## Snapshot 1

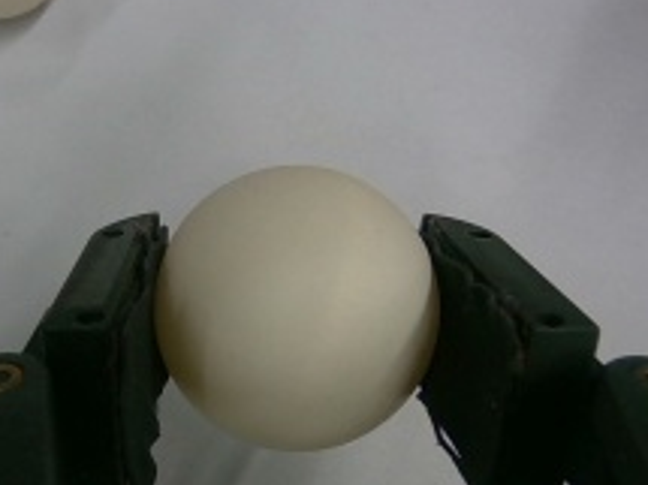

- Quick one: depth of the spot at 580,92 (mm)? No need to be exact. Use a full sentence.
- In this image, the depth of the spot at 580,92 is roughly 193 millimetres.
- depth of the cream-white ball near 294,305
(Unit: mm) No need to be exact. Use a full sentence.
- The photo places the cream-white ball near 294,305 at a depth of 71 millimetres.
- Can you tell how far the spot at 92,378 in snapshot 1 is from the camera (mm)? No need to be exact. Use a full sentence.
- Seen from the camera, the spot at 92,378 in snapshot 1 lies at a depth of 64 millimetres.
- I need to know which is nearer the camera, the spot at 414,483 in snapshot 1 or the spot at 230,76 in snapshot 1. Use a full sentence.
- Between the spot at 414,483 in snapshot 1 and the spot at 230,76 in snapshot 1, the one that comes first in depth is the spot at 414,483 in snapshot 1.
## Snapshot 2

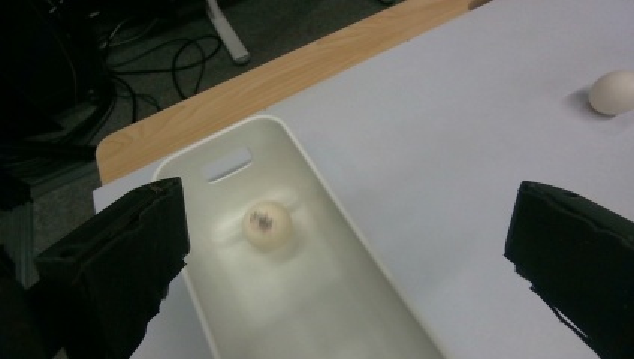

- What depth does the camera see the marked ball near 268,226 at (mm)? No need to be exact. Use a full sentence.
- The camera sees the marked ball near 268,226 at a depth of 253 millimetres.
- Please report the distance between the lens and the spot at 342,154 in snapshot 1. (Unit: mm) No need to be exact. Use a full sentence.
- The spot at 342,154 in snapshot 1 sits 172 millimetres from the camera.
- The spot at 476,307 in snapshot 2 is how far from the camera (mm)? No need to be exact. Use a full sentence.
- The estimated depth of the spot at 476,307 in snapshot 2 from the camera is 238 millimetres.
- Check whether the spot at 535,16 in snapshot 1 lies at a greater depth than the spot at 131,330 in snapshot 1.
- Yes.
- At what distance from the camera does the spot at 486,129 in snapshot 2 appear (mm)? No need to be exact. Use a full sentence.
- The photo places the spot at 486,129 in snapshot 2 at a depth of 320 millimetres.
